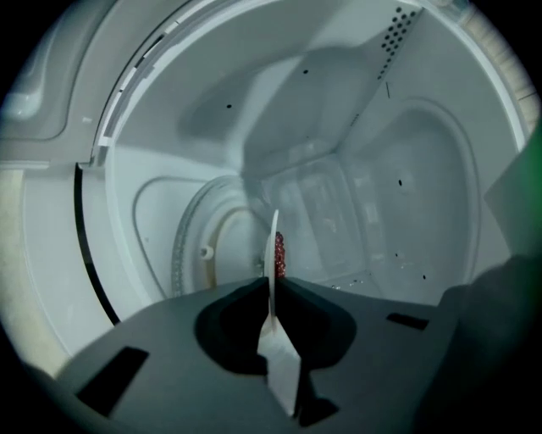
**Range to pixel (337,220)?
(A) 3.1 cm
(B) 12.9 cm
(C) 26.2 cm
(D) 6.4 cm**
C

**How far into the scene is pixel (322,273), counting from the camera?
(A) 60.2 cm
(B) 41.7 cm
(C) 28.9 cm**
C

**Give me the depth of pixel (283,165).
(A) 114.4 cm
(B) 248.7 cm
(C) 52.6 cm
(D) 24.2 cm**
D

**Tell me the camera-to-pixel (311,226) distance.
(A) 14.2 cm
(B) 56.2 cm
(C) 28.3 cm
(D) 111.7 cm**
C

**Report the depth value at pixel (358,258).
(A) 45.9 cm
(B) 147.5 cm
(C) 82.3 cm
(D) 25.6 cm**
D

